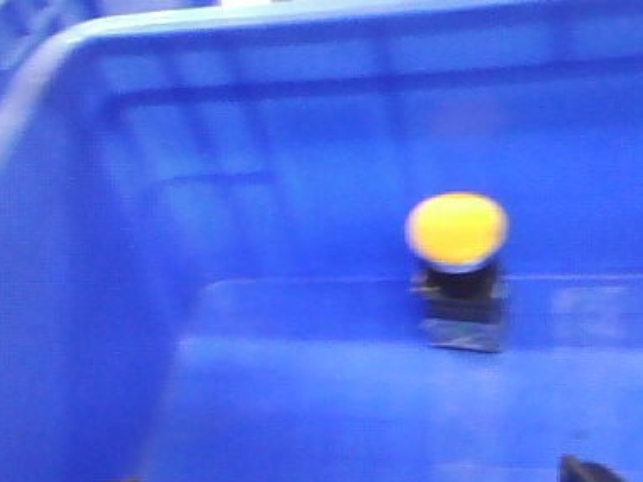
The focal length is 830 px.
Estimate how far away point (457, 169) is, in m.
0.38
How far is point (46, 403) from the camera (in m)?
0.33
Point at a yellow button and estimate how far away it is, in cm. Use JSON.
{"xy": [456, 230], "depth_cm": 35.3}
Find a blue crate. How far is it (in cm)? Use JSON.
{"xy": [151, 283], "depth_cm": 41.9}
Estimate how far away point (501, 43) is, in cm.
32.4
